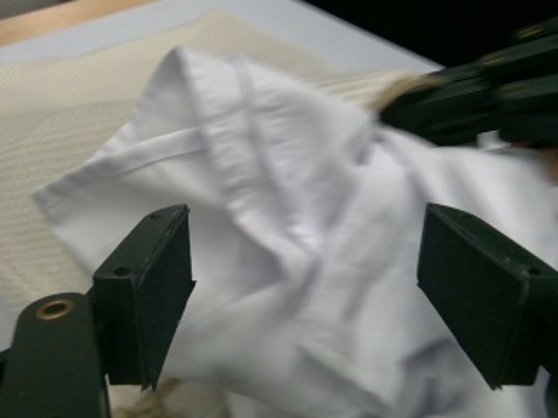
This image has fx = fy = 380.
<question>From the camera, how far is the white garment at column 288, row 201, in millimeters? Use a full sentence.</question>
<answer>In this image, the depth of the white garment at column 288, row 201 is roughly 122 millimeters.</answer>
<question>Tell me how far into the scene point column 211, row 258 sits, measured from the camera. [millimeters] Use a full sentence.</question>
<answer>The z-distance from the camera to point column 211, row 258 is 127 millimeters.</answer>
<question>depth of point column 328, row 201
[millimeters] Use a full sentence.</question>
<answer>Point column 328, row 201 has a depth from the camera of 136 millimeters.</answer>
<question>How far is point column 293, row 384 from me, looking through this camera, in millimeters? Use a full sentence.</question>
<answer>The z-distance from the camera to point column 293, row 384 is 101 millimeters.</answer>
